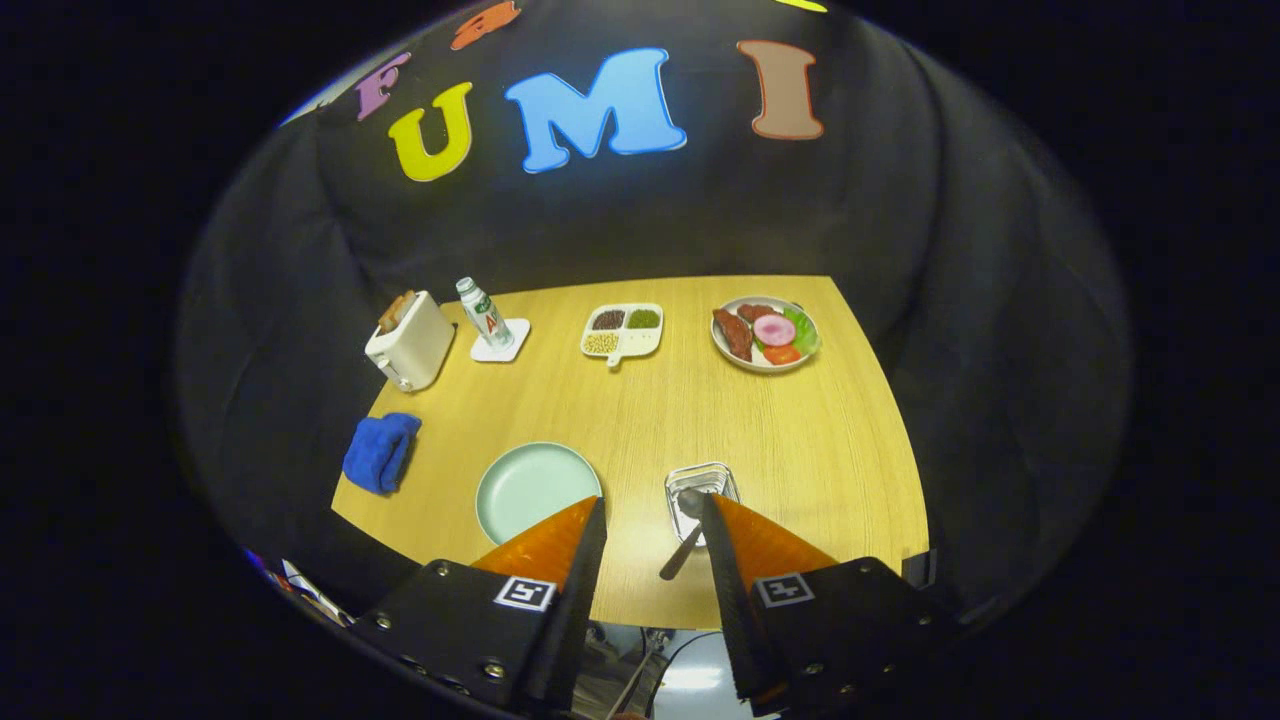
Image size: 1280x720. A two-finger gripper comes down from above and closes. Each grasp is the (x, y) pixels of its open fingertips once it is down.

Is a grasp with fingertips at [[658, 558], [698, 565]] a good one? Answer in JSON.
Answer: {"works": true}

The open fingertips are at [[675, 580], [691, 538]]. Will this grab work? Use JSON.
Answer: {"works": false, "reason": "blocked"}

